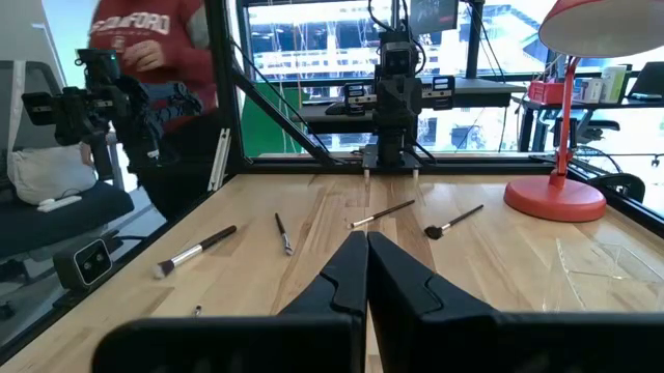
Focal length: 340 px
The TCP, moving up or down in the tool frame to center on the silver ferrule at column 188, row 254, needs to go 18.6 centimeters down.
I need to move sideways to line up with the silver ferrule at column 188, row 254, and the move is 21.2 centimeters left.
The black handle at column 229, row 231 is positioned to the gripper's left.
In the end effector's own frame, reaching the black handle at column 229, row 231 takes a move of 17.6 centimeters left, 18.7 centimeters down and 35.6 centimeters forward.
